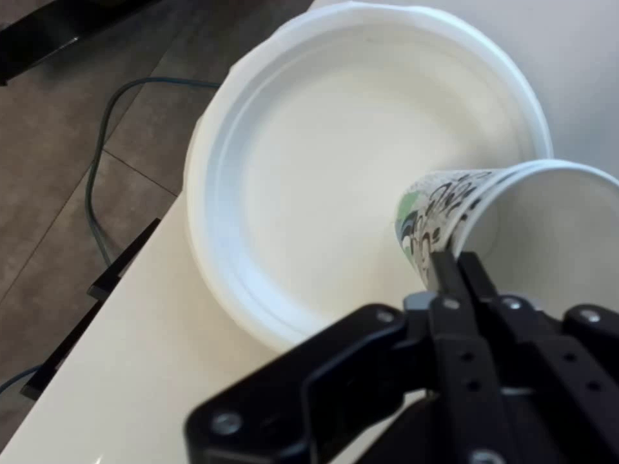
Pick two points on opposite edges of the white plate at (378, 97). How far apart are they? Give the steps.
Real size ~ 21.3 cm
Opposite edges: (214, 294), (474, 29)
Size in pixels = sqrt((474 - 214)**2 + (294 - 29)**2) = 371 px
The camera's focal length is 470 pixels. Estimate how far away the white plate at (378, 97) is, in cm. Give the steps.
Depth = focal length * real size / size in pixels = 470 * 21.3 / 371 = 27.0 cm
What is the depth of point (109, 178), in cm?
107.6
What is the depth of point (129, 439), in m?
0.322
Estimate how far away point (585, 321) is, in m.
0.117
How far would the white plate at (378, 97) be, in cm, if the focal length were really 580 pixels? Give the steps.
Depth = focal length * real size / size in pixels = 580 * 21.3 / 371 = 33.3 cm
